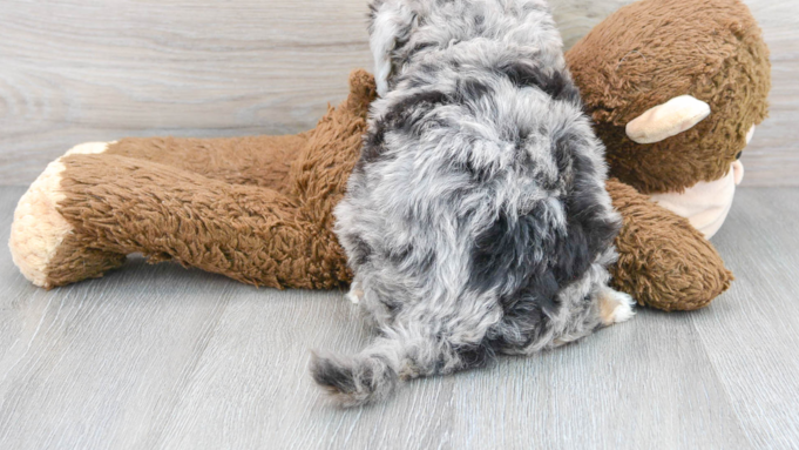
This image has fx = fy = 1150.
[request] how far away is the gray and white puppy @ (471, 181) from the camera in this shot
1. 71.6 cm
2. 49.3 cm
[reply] 1
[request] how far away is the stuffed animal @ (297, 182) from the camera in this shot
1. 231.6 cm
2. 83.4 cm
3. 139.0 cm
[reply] 2
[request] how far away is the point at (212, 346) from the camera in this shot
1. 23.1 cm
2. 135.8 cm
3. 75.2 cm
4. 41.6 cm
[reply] 3
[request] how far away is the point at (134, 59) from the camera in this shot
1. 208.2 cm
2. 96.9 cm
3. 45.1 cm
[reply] 2
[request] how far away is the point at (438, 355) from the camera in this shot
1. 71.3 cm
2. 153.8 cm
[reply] 1
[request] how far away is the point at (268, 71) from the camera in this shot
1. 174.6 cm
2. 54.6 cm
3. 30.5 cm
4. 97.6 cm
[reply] 4
